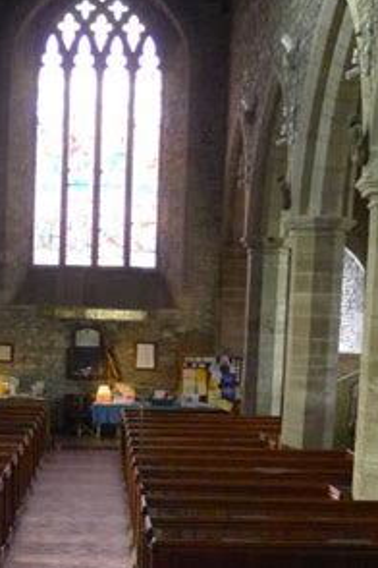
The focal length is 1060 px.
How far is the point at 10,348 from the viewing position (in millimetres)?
22352

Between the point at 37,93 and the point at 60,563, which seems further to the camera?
the point at 37,93

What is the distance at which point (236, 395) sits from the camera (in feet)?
69.9

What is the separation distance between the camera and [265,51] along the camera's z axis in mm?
17922

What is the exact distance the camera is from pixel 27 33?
894 inches

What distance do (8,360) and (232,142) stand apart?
256 inches

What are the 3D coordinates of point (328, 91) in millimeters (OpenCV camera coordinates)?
(1708, -2344, 13591)

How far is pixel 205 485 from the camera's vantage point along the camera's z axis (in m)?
9.20

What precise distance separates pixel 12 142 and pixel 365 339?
1432 cm

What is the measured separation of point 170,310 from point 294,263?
347 inches

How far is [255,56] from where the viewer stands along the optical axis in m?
18.9

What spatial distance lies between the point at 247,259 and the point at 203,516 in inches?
497

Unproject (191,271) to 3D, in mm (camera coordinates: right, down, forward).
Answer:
(51, -250, 22695)

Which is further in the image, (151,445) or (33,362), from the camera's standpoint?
(33,362)

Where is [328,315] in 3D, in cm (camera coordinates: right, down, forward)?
(176, 42, 1357)

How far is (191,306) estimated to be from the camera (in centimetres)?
2262

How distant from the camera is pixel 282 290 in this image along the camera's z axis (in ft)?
61.9

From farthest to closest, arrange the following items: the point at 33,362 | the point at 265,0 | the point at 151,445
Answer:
the point at 33,362 → the point at 265,0 → the point at 151,445

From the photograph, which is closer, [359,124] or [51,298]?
[359,124]

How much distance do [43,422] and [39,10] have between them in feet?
31.7

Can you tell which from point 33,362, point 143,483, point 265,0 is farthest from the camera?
point 33,362

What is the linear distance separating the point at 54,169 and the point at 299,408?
11140 mm

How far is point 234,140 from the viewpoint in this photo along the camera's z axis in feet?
70.9
